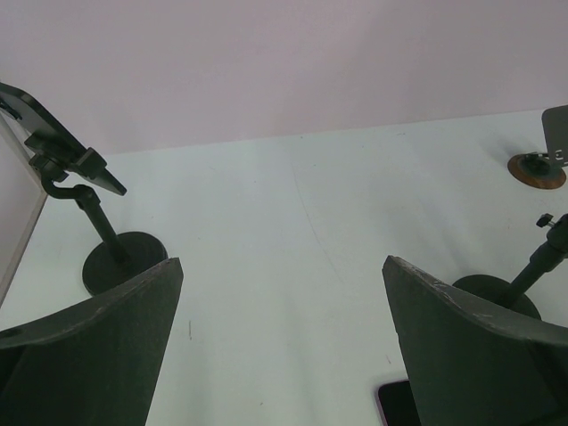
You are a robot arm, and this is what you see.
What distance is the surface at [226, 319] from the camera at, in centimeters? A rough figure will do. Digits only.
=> 44
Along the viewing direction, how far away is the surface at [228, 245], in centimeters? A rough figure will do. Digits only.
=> 52
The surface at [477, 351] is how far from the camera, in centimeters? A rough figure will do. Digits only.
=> 8
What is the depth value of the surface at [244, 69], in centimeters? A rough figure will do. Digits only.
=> 60
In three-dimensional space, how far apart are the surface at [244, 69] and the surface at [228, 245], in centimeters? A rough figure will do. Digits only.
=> 30
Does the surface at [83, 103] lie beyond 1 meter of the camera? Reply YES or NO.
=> NO
